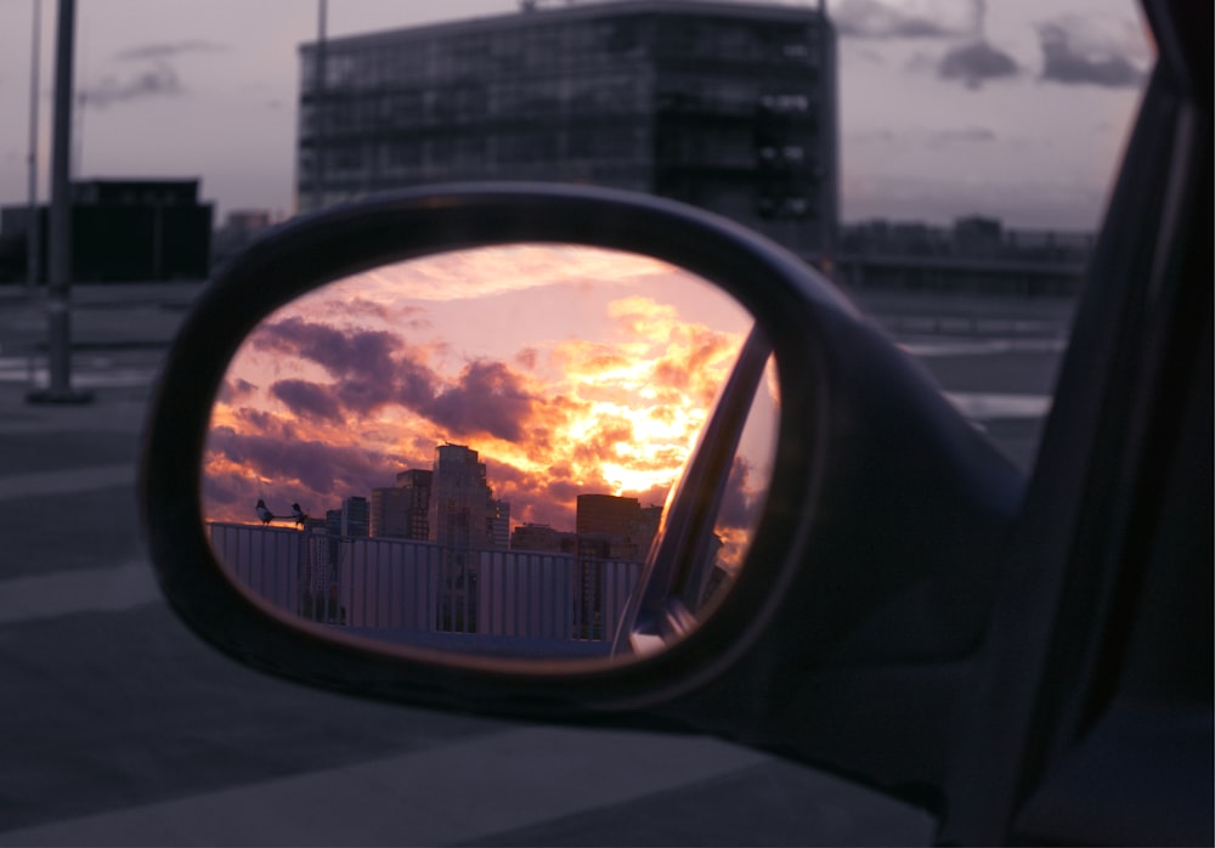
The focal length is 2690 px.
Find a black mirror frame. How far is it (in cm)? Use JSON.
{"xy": [447, 232], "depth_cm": 80.8}
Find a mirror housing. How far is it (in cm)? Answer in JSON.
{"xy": [809, 554], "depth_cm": 70.6}
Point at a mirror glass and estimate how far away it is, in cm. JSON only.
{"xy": [479, 448], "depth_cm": 77.7}
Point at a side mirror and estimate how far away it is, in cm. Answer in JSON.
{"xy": [507, 348], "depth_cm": 79.8}
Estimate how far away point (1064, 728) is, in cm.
69.9
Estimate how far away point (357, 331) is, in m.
0.828
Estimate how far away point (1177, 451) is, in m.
0.700
